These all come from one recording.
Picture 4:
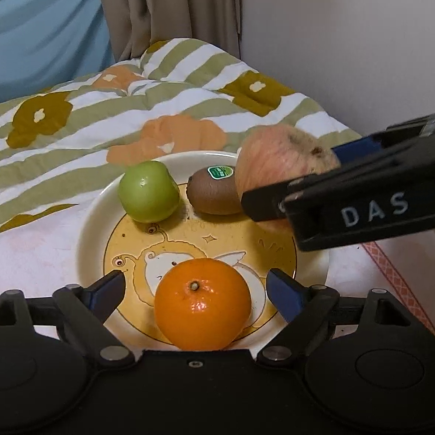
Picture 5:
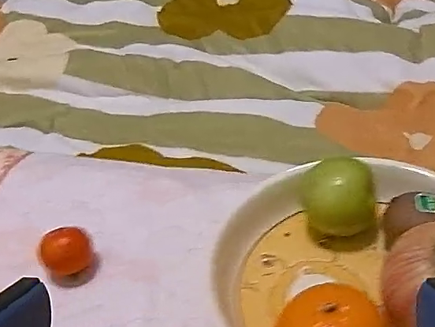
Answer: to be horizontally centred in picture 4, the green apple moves right.
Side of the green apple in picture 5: right.
